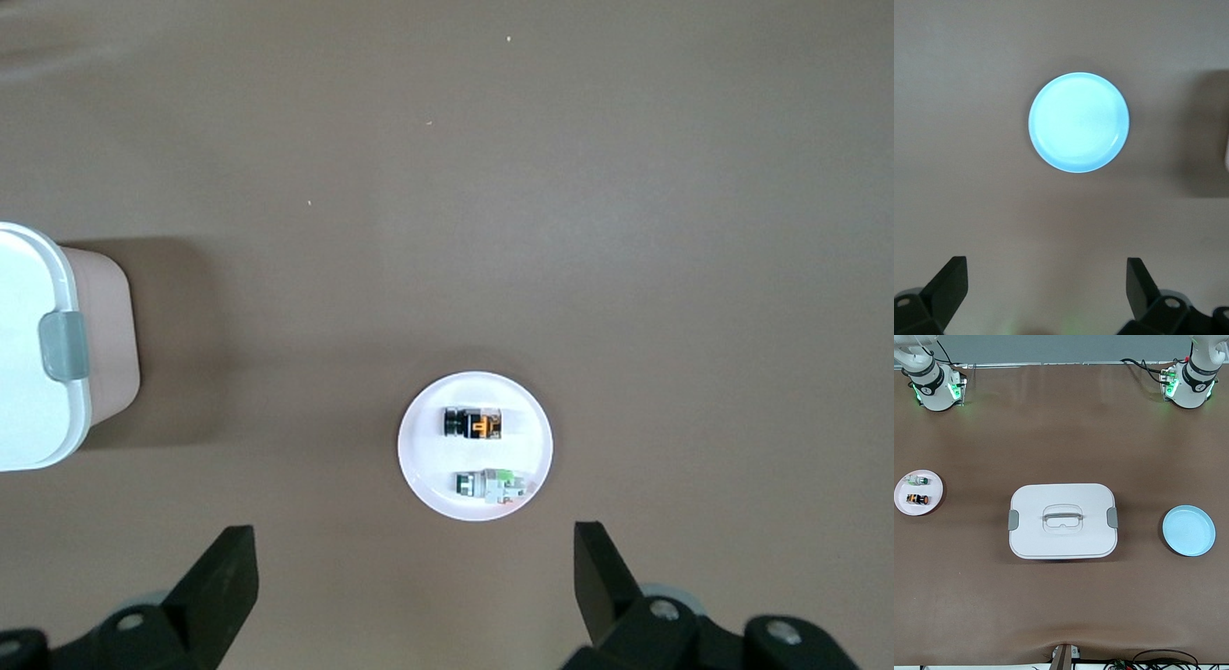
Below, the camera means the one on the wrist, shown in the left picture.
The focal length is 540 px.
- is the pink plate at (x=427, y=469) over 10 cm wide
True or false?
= true
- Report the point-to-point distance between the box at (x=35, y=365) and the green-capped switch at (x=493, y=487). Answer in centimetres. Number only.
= 49.0
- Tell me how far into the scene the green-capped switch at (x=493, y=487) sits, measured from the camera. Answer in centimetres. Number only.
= 64.7
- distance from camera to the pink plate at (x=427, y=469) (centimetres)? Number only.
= 66.0
